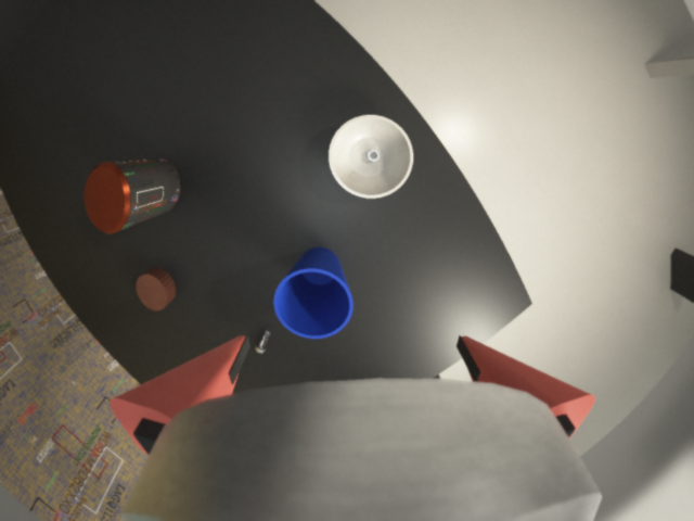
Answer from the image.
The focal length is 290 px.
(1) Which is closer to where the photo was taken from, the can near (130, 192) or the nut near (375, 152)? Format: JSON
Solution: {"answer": "can"}
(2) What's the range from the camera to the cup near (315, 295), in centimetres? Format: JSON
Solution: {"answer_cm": 33.4}
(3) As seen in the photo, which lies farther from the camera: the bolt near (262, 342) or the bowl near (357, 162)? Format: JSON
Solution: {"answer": "bolt"}
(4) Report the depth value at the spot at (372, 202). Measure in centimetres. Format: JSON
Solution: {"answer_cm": 32.9}
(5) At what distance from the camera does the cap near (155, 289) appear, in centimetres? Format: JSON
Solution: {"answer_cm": 33.1}
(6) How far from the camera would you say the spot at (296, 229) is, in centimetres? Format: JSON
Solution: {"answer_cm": 33.7}
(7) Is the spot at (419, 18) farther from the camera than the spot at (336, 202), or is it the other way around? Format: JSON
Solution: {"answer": "spot at (419, 18)"}
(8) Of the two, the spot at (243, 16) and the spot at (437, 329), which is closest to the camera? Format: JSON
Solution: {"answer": "spot at (243, 16)"}
